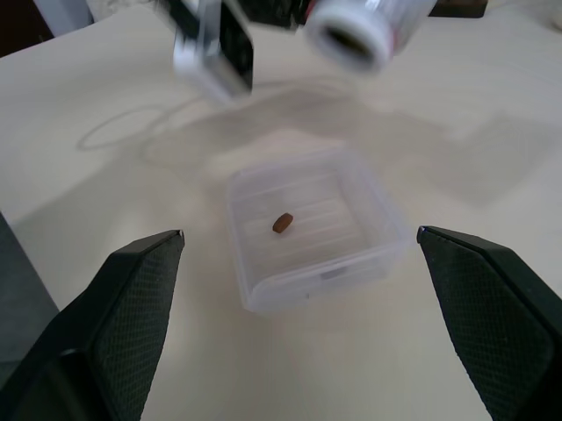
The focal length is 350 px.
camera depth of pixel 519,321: 6.2 cm
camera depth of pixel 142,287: 7.3 cm
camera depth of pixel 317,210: 29.5 cm
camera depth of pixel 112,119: 44.1 cm
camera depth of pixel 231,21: 21.8 cm
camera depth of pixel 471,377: 7.8 cm
